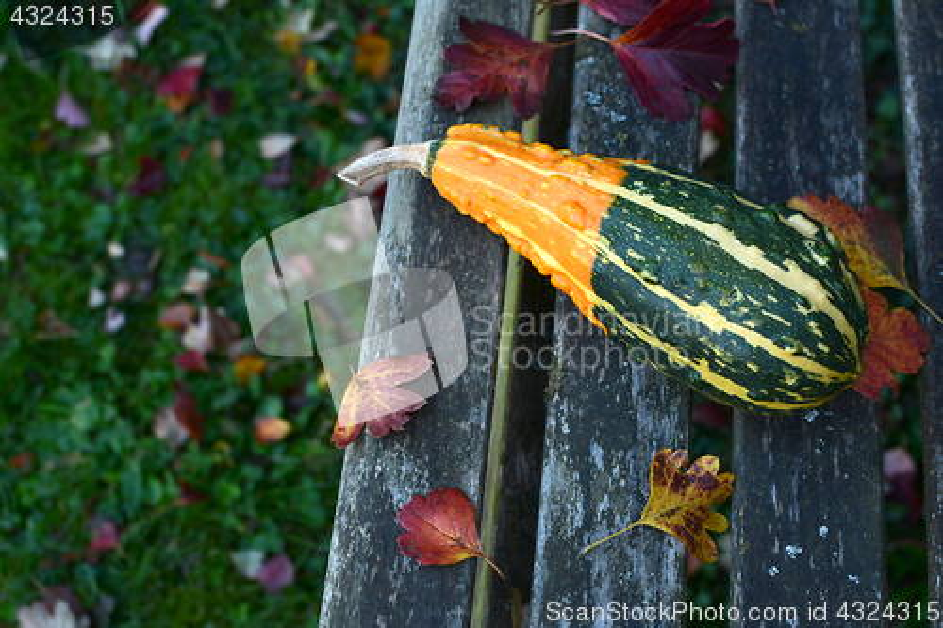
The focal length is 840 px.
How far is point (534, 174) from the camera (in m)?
0.325
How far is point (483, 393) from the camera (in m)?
0.341
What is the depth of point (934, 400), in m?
0.330
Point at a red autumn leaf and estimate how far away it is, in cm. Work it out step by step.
Pixel: (862, 238)
Endpoints: (806, 195), (911, 293)
Span in pixels = √((911 − 806)² + (293 − 195)²) = 144 px
Physical span ≈ 5.8 cm
Depth = focal length × physical span / span in pixels = 840 × 5.8 / 144 = 33.8 cm
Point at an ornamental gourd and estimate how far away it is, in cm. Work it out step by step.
Pixel: (664, 261)
Endpoints: (370, 155), (860, 359)
Span in pixels = √((860 − 370)² + (359 − 155)²) = 531 px
Physical span ≈ 19.2 cm
Depth = focal length × physical span / span in pixels = 840 × 19.2 / 531 = 30.4 cm
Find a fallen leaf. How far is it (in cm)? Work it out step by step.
Pixel: (685, 502)
Endpoints: (678, 538), (687, 453)
Span in pixels = √((687 − 678)² + (538 − 453)²) = 85 px
Physical span ≈ 3.2 cm
Depth = focal length × physical span / span in pixels = 840 × 3.2 / 85 = 31.6 cm
